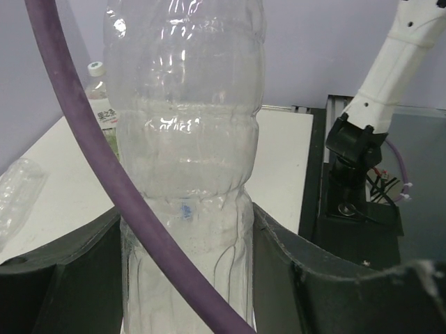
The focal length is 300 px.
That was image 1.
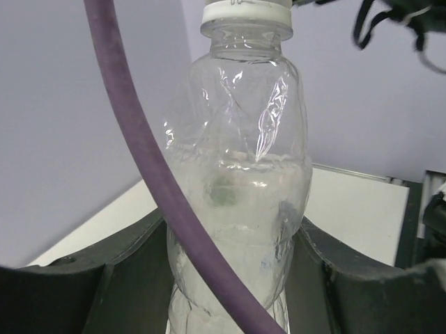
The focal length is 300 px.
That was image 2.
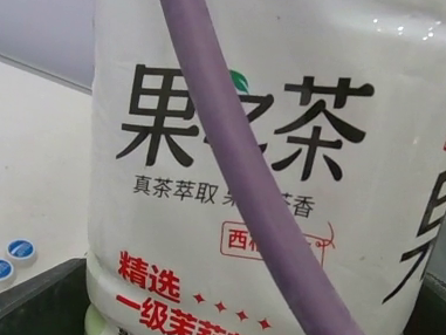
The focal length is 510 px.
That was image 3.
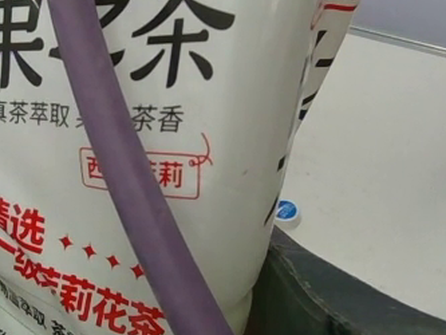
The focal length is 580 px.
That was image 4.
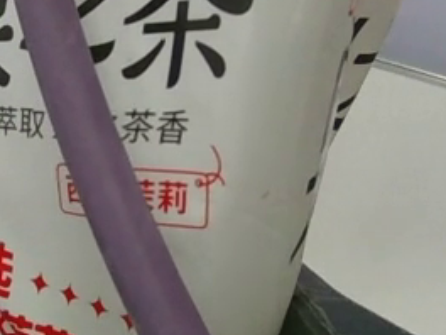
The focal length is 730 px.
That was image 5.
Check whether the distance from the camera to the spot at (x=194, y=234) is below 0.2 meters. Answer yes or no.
Yes.

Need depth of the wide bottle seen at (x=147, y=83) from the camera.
It's about 0.087 meters away.

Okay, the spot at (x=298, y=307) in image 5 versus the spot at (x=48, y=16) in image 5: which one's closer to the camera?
The spot at (x=48, y=16) in image 5 is closer to the camera.

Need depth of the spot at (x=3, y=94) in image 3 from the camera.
It's 0.770 meters away.

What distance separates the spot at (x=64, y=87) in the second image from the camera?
It's roughly 0.682 meters from the lens.

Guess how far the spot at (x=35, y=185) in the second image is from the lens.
0.675 meters or so.

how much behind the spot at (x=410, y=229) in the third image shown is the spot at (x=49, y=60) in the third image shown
My estimate is 0.808 meters.

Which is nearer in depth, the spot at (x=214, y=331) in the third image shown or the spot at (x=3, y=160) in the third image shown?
The nearer one is the spot at (x=214, y=331) in the third image shown.

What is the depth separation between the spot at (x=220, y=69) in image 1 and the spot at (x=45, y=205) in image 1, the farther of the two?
by 0.519 meters

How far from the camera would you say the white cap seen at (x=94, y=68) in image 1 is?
Roughly 0.572 meters from the viewpoint.

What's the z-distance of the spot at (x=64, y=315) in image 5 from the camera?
0.098 meters.

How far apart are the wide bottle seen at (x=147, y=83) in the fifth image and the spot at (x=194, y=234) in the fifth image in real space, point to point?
I get 0.019 meters.

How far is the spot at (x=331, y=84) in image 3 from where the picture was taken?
Depth: 0.090 meters.

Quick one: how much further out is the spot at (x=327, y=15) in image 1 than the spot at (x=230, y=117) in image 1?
The spot at (x=327, y=15) in image 1 sits 0.588 meters further back.

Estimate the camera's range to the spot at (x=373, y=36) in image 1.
The camera is 0.703 meters from the spot at (x=373, y=36) in image 1.

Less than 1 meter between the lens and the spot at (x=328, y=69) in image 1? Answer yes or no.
Yes.

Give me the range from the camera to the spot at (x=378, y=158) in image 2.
I'd say 0.820 meters.

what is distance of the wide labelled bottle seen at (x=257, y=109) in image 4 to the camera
Looks like 0.088 meters.

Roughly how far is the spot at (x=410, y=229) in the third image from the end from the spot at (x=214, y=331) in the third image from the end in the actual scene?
Just about 0.045 meters.

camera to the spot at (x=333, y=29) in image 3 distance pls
It's 0.088 meters away.

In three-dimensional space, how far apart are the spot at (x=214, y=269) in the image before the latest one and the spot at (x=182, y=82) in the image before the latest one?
roughly 0.031 meters

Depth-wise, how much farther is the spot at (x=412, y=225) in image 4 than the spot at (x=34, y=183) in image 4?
0.505 meters more distance.

